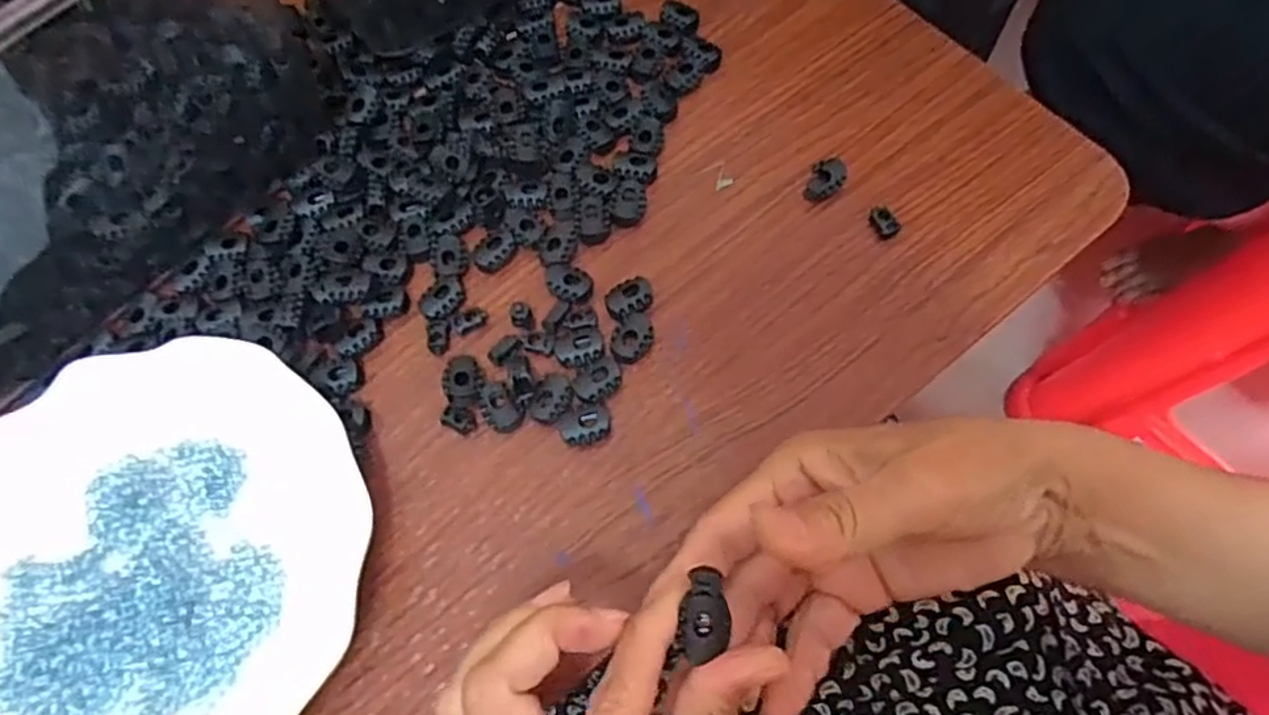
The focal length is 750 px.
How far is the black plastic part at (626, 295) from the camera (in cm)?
34.7
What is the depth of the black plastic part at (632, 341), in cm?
33.7
